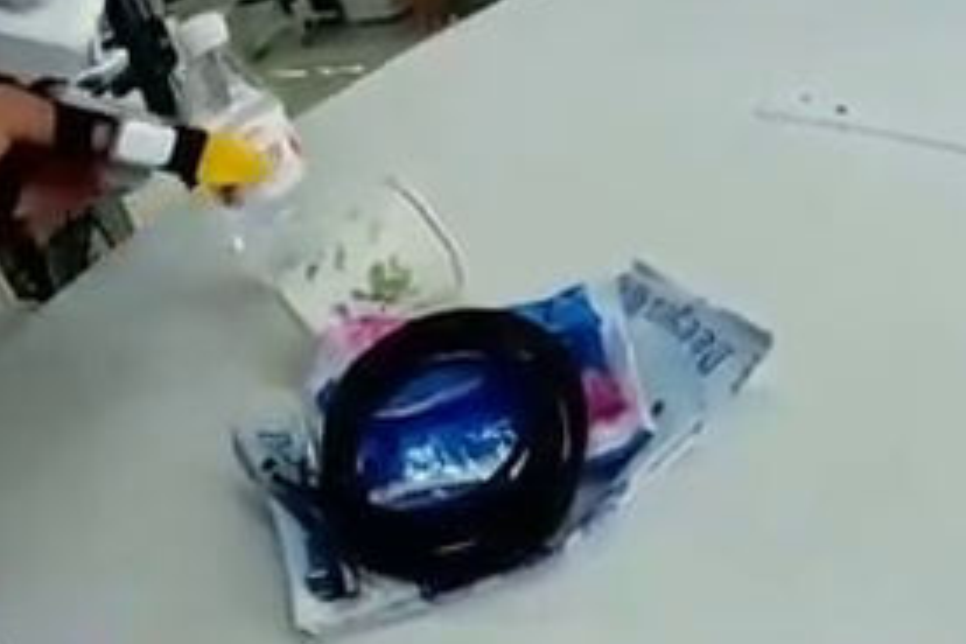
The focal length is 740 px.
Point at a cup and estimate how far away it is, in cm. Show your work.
Pixel: (376, 257)
Opposite edges: (289, 303), (447, 228)
Apparent span = √((447 − 289)² + (303 − 228)²) = 175 px
Actual span ≈ 8.6 cm
Distance from the camera = focal length × actual span / apparent span = 740 × 8.6 / 175 = 36.4 cm
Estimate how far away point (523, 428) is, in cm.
27.8
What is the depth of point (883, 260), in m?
0.34
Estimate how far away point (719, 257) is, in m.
0.37
